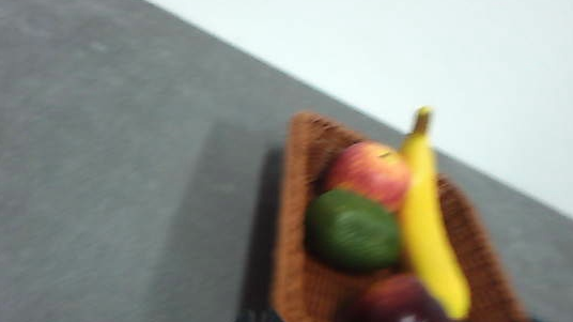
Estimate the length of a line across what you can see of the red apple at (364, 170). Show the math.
Physical size: about 6.2 cm
Edge pixels: (336, 160), (408, 185)
Apparent size = sqrt((408 - 336)^2 + (185 - 160)^2) = 76 px
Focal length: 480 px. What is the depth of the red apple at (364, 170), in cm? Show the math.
Depth = focal length * physical size / apparent size = 480 * 6.2 / 76 = 39.2 cm
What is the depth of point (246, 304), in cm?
31.4
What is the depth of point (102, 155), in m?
0.361
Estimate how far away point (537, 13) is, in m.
0.641
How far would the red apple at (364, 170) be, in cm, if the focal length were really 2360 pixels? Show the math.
Depth = focal length * physical size / apparent size = 2360 * 6.2 / 76 = 192.5 cm
